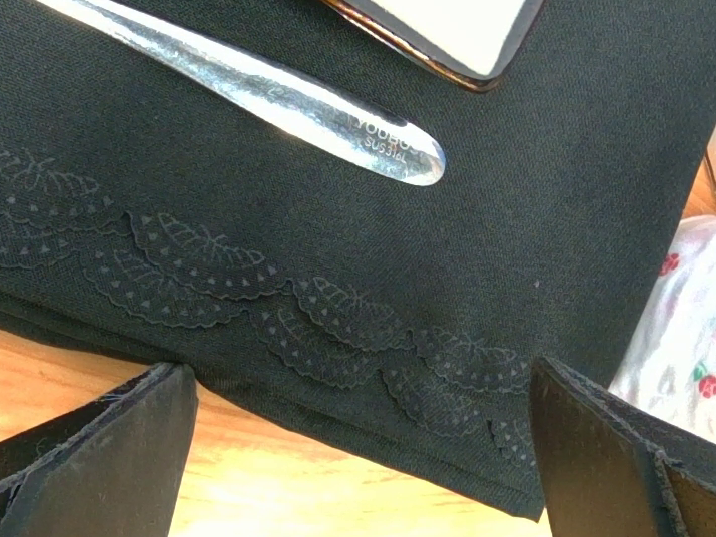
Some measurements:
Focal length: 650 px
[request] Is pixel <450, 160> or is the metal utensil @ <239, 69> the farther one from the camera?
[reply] Probably pixel <450, 160>.
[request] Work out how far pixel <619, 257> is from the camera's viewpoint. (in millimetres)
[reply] 191 millimetres from the camera.
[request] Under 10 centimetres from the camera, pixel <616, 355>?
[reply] No.
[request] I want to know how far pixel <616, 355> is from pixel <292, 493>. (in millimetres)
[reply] 102 millimetres or so.
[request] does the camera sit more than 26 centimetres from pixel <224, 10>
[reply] No.
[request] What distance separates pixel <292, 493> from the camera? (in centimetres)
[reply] Pixel <292, 493> sits about 17.0 centimetres away.
